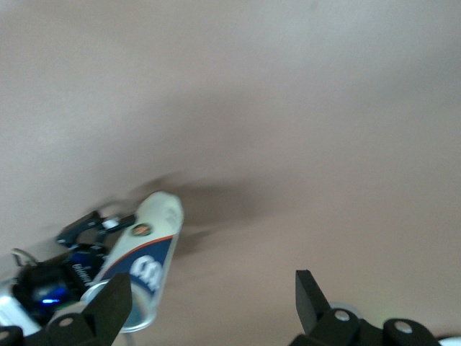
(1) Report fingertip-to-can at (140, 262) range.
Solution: Distance is 180mm.
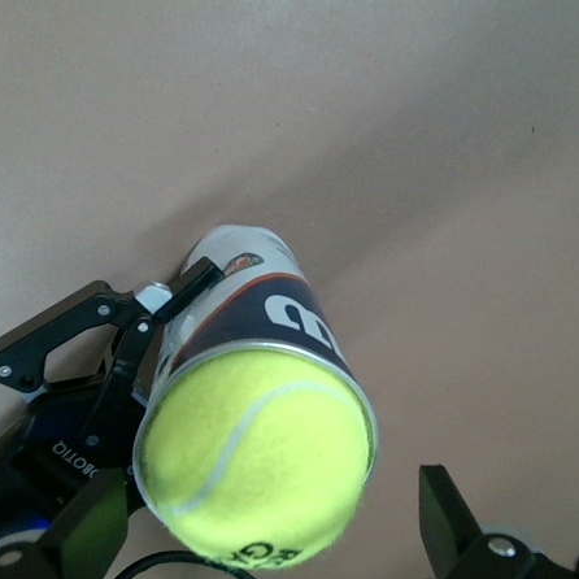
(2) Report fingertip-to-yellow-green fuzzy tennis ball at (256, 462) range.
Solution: Distance is 30mm.
